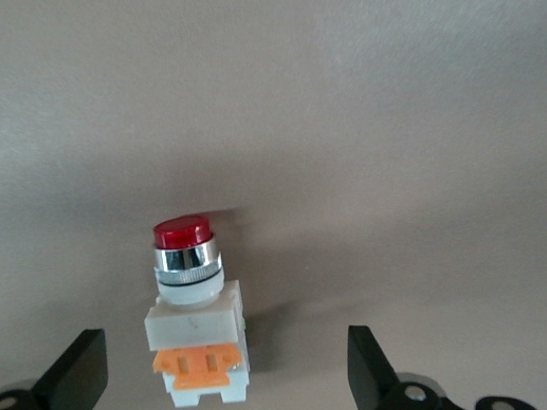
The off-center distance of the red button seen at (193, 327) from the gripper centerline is 1.5 cm left.
